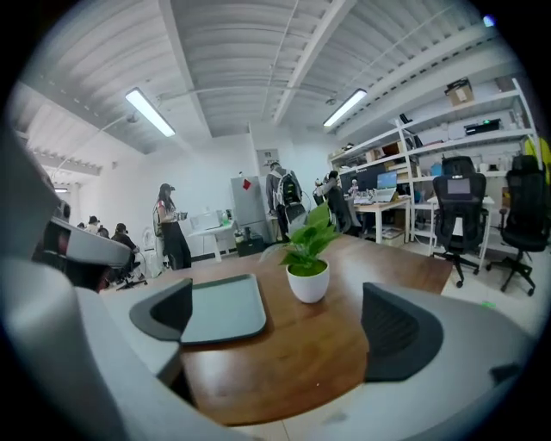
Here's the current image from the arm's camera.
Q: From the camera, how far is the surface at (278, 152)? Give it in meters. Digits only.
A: 2.7
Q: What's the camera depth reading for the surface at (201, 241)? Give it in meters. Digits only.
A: 2.7
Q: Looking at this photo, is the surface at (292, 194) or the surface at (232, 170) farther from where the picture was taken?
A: surface at (232, 170)
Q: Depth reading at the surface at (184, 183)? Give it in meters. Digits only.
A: 2.5
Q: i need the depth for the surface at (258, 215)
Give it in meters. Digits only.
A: 2.4
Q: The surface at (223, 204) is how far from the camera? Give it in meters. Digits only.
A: 2.7
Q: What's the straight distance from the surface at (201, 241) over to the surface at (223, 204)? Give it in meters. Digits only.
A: 1.0
